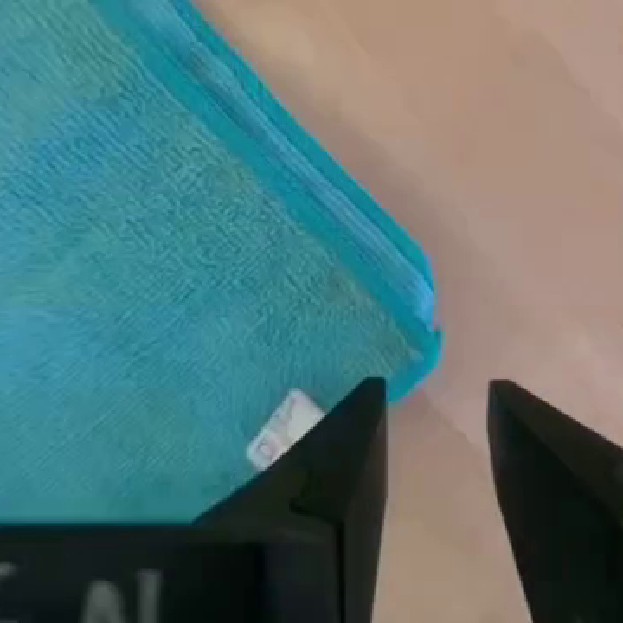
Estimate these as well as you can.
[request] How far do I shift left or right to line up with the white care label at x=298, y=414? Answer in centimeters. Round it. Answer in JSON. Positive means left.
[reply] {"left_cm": 4}
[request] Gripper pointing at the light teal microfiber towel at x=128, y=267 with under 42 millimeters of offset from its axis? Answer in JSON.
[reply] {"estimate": false}
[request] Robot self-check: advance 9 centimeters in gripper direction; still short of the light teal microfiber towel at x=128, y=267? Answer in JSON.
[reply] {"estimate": false}
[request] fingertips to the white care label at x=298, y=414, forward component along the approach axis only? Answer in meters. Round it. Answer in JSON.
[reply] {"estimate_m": 0.04}
